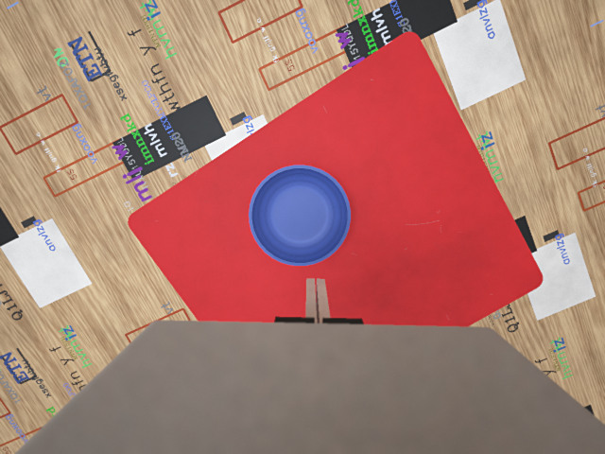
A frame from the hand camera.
1. How far are the fingers' ends from the bowl at (300, 215)?
6.2 in.
2. How far are the fingers' ends from the spot at pixel (590, 205)?
12.9 in.
3. How far are the fingers' ends from the spot at pixel (1, 21)?
14.9 in.
4. How far are the fingers' ends from the spot at pixel (294, 281)?
6.7 in.
